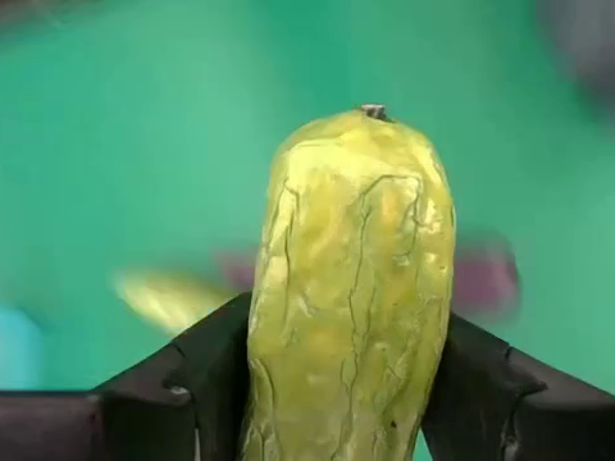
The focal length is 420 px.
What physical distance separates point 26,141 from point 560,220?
1.285 ft

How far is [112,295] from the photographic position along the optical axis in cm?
28.0

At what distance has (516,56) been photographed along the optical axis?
0.887 feet

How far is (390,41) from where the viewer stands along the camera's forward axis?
0.290 meters

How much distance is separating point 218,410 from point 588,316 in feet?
0.758

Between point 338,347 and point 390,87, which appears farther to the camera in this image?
point 390,87

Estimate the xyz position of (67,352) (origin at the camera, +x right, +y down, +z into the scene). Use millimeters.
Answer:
(-164, 84, 275)

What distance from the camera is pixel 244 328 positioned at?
0.080 meters

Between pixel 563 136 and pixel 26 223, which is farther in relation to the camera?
pixel 26 223

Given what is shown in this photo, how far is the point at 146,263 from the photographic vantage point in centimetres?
28.1

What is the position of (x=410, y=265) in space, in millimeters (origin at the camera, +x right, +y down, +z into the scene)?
(18, 6, 73)

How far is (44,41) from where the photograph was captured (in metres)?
0.355

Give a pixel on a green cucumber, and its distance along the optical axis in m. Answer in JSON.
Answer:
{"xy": [347, 282], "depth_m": 0.072}

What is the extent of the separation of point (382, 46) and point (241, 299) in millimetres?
251

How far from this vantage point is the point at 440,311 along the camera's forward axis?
0.075 meters

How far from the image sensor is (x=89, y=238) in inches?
11.61

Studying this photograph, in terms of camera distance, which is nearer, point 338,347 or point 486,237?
point 338,347

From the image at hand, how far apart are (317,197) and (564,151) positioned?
0.772 feet
